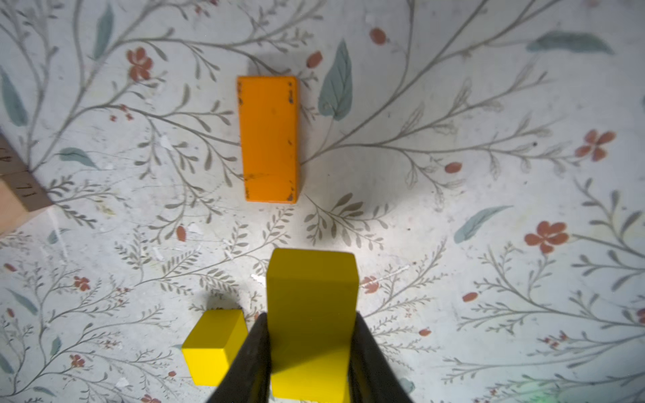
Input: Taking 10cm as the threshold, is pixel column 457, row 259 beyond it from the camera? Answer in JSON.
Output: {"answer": true}
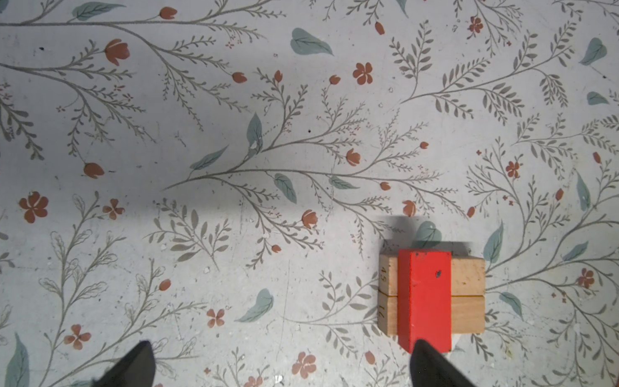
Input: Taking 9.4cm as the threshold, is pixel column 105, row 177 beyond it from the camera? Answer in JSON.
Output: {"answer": true}
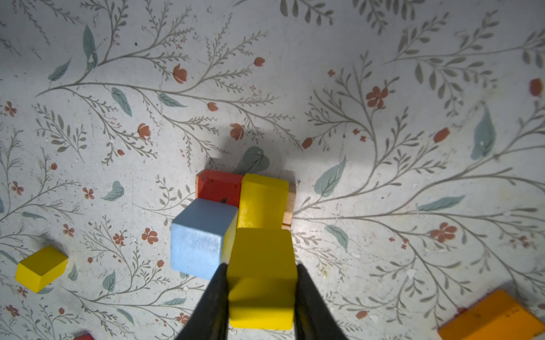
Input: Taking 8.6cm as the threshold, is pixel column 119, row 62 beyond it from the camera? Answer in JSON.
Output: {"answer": true}
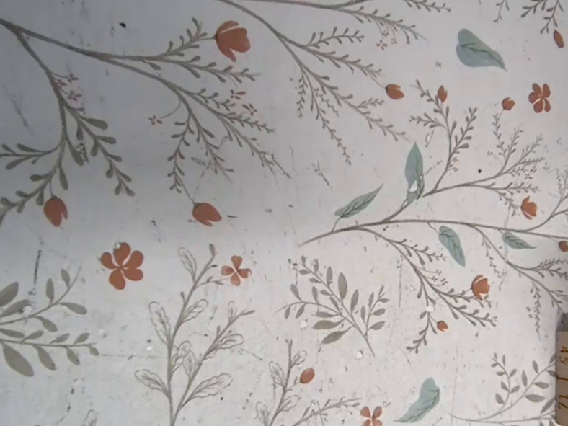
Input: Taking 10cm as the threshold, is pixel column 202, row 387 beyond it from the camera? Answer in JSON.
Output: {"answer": true}
